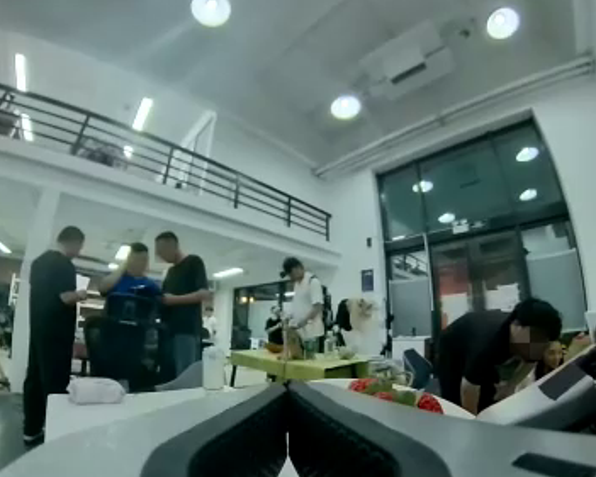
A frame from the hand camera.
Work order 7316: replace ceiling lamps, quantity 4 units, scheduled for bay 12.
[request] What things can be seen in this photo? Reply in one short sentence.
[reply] There are people, tables, office chairs, bottles, red strawberry-like items, ceiling lights, a railing and large glass doors.
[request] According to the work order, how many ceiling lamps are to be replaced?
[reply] The work order calls for 4 units to be replaced.
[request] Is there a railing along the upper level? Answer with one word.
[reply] Yes
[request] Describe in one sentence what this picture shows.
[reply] A wide-angle view of a bright, high-ceilinged indoor space where several people stand or lean around tables beneath a railed upper level, with dark gripper jaws in the foreground.
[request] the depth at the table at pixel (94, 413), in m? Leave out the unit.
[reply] 0.50
